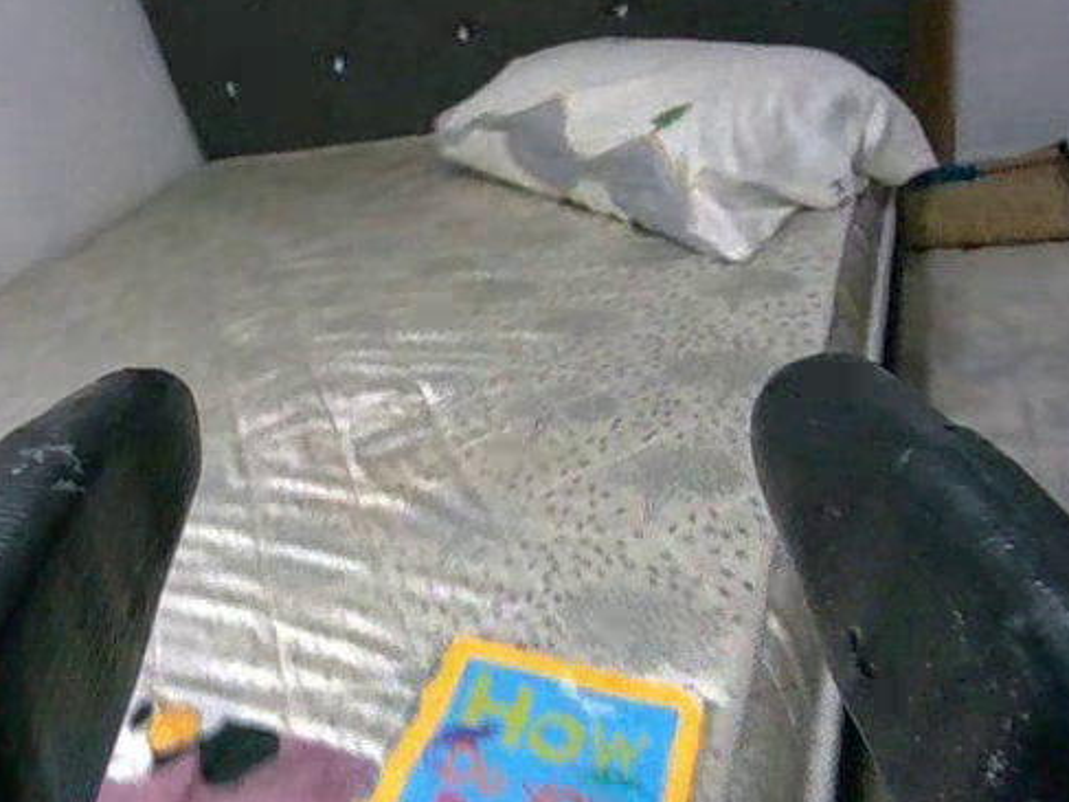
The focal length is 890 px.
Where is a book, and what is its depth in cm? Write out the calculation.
Location: (538, 770)
Edges: (385, 763), (696, 763)
Size in the image = 696 - 385 = 311 px
Actual size: about 15.9 cm
Distance = focal length * actual size / size in the image = 890 * 15.9 / 311 = 45.5 cm
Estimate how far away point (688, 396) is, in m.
0.735
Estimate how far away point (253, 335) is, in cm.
104.7
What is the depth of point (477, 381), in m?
0.834
